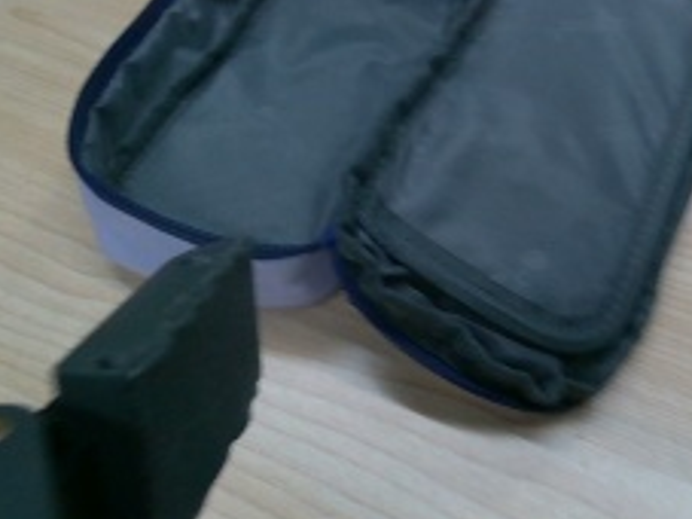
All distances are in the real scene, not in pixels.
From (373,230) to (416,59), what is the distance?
11.8 centimetres

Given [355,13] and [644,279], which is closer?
[644,279]

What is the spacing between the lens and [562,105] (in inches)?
8.55

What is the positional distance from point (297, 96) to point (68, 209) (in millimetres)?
98

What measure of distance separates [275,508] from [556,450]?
0.082m

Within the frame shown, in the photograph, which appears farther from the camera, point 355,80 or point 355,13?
point 355,13

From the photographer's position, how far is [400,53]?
278 mm

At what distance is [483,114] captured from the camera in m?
0.212

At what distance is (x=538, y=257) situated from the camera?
0.192 meters

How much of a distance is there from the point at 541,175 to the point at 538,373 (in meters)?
0.063

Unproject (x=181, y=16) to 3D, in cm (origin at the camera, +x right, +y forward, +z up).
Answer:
(-6.7, 28.4, 10.1)

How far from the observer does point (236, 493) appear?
19.8cm

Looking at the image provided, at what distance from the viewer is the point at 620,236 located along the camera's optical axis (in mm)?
199

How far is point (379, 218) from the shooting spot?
0.189m

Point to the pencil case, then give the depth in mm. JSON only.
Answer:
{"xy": [440, 129], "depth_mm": 207}

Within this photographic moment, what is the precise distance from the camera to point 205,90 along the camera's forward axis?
0.917ft

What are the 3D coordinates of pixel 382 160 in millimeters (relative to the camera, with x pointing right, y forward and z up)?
(12, 199, 30)

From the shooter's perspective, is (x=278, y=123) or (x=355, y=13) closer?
(x=278, y=123)
